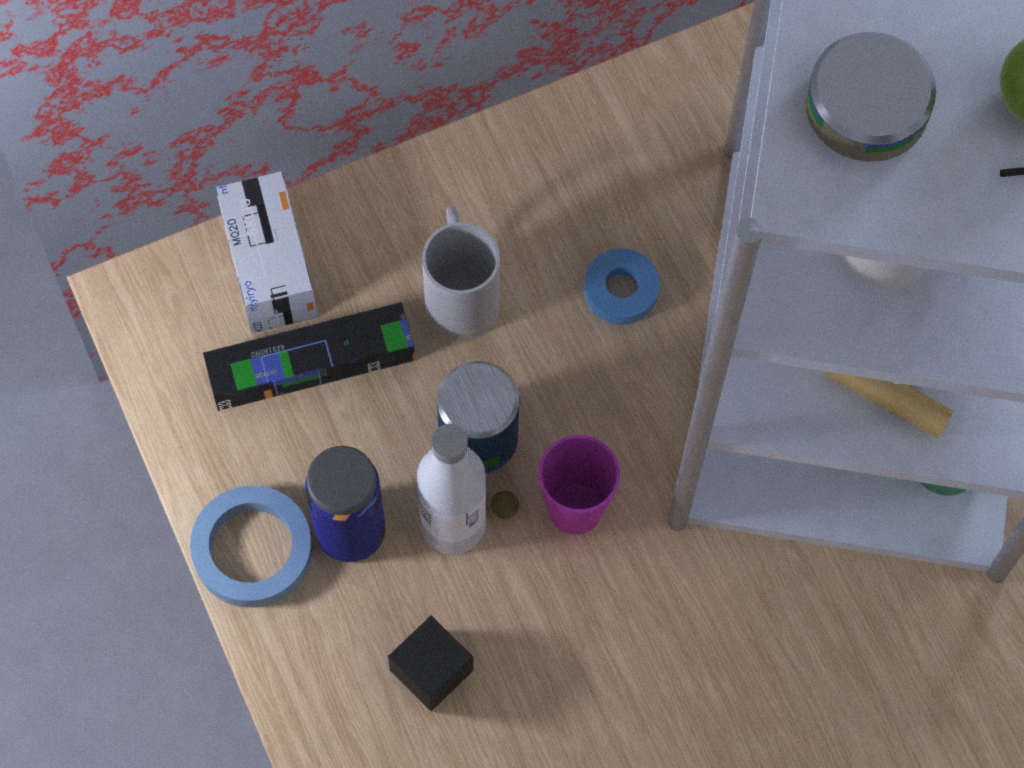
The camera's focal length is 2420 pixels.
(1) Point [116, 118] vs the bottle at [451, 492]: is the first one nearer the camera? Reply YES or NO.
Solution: NO
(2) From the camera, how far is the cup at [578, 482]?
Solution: 2.24 m
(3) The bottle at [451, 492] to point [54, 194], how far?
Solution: 0.72 m
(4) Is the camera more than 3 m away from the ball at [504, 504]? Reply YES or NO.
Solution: NO
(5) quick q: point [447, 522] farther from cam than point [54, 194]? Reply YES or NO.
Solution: NO
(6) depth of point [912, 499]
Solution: 2.23 m
